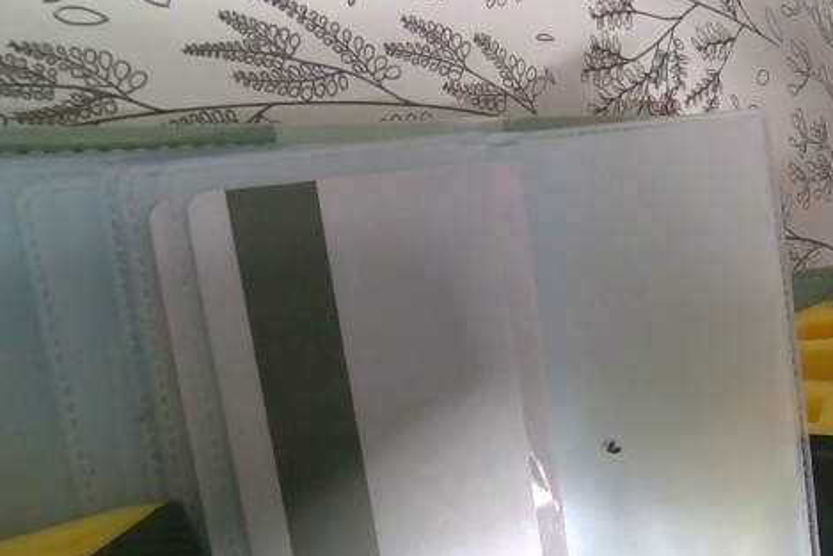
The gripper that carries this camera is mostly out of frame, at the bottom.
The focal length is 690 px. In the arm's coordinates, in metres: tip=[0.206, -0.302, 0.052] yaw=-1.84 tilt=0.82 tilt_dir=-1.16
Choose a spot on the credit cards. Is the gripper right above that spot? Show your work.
Credit cards: at (388, 439)
Going straight down, the gripper lands at: (434, 496)
Error right in the image ≈ -0.008 m
Error up in the image ≈ 0.010 m
Image right, in the arm's axes = (cos(yaw), sin(yaw)) = (cos(-1.84), sin(-1.84)) = (-0.266, -0.964)
Image up, in the arm's axes = (-sin(yaw), cos(yaw)) = (0.964, -0.266)
Move = error right × image right + error up × image up = -0.008 × (-0.266, -0.964) + 0.010 × (0.964, -0.266) = (0.012, 0.005) m
Goal = tip + move = (0.206, -0.302) + (0.012, 0.005) = (0.218, -0.297) m
Distance to move = √(0.012² + 0.005²) = 0.013 m
Lined up (within 0.02 m)? 0.013 < 0.02, so yes
